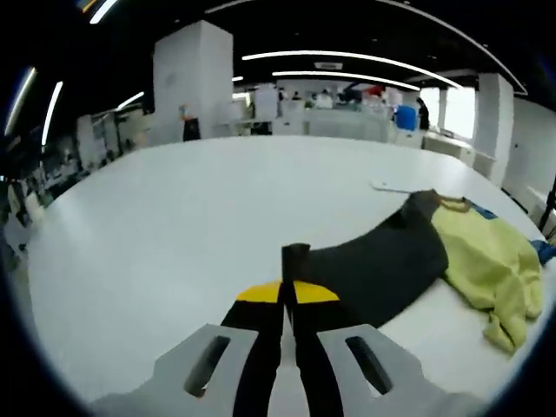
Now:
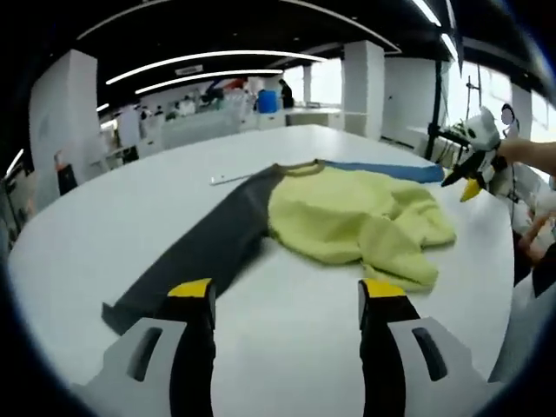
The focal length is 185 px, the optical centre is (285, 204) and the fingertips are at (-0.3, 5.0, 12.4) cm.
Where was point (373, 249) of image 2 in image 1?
[504, 304]
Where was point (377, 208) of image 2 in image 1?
[511, 265]
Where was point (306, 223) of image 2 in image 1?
[463, 261]
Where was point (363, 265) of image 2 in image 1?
[490, 315]
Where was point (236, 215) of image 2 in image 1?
[405, 231]
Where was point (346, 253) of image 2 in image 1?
[485, 300]
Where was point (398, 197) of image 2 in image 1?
[521, 260]
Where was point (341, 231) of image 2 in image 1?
[487, 278]
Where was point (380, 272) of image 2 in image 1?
[500, 326]
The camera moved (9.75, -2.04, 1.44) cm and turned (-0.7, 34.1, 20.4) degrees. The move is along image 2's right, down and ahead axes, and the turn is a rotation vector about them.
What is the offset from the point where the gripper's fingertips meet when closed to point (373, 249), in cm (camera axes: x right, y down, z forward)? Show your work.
Same point in image 1: (504, 304)
Lens distortion: too large to triangulate
Depth by eye ≈ 18.4 cm
Right of the camera ≈ 9.7 cm
Down from the camera ≈ 5.0 cm
Offset = (right, down, depth) - fingertips = (9.7, 5.0, 18.4) - (-0.3, 5.0, 12.4) = (10.0, 0.0, 6.0) cm
If I closed now, would that point be between the fingertips? no
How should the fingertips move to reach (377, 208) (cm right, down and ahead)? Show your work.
Same point in image 1: (511, 265)
Lens distortion: too large to triangulate
Depth by eye ≈ 26.8 cm
Right of the camera ≈ 14.6 cm
Down from the camera ≈ 0.5 cm
Offset = (right, down, depth) - fingertips = (14.6, 0.5, 26.8) - (-0.3, 5.0, 12.4) = (14.9, -4.5, 14.4) cm
If I closed now, would that point be between the fingertips? no
